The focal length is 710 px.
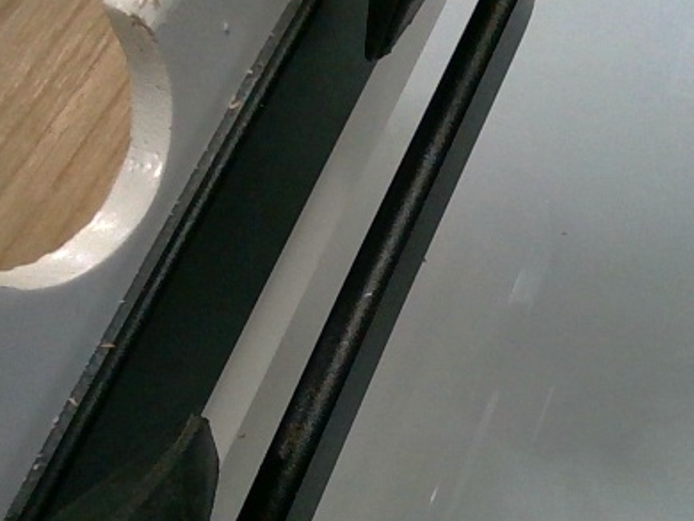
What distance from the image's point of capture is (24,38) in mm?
204

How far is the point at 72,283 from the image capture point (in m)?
0.099

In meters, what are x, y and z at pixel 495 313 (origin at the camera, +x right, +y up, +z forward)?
(0.060, -0.021, 0.280)

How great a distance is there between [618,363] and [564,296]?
0.034m

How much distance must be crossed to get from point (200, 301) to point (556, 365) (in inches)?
7.24

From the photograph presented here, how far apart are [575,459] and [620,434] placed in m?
0.019

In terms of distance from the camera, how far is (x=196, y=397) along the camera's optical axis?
0.395 ft

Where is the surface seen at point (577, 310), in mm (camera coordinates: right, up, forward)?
(91, -20, 271)

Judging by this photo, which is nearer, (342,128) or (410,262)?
(410,262)

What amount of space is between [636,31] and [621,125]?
51 millimetres

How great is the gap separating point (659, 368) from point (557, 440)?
0.153ft

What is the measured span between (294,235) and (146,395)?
3.9cm

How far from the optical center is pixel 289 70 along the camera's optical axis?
0.121m

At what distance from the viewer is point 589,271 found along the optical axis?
27.6 cm

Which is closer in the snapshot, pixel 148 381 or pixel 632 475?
pixel 148 381

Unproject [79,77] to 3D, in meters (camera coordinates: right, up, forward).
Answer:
(-0.068, 0.047, 0.193)

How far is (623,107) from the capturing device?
30.2cm

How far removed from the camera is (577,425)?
0.253 meters

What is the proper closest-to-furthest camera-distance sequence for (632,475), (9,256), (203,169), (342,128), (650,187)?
(203,169)
(342,128)
(9,256)
(632,475)
(650,187)

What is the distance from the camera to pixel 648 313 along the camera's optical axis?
0.262m

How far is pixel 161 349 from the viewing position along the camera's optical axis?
0.111m

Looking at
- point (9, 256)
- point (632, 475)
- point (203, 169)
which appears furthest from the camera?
point (632, 475)

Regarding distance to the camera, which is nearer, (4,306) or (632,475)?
(4,306)
